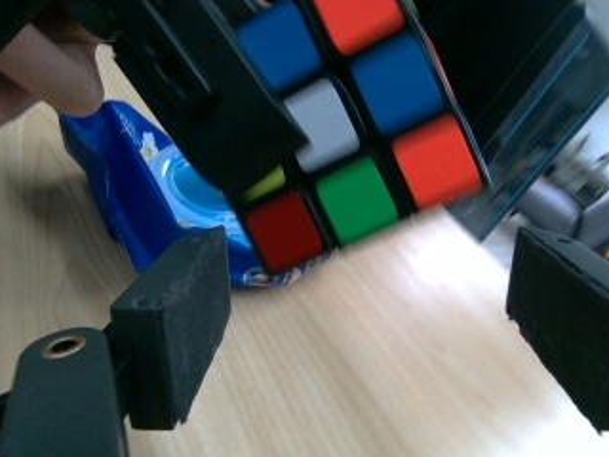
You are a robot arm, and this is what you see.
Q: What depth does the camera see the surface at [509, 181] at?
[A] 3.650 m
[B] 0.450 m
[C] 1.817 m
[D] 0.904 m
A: C
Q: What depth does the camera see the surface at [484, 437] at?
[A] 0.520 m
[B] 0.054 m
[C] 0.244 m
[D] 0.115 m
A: C
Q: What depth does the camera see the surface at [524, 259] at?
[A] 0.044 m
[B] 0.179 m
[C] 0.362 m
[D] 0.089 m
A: D
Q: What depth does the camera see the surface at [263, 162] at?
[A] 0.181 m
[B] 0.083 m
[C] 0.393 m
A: B
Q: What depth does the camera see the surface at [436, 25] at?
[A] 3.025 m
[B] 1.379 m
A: B
